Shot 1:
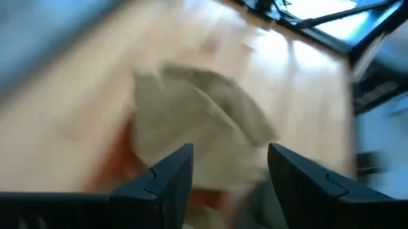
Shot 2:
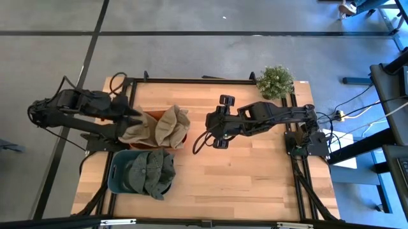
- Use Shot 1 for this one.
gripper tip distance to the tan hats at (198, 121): 16.9 centimetres
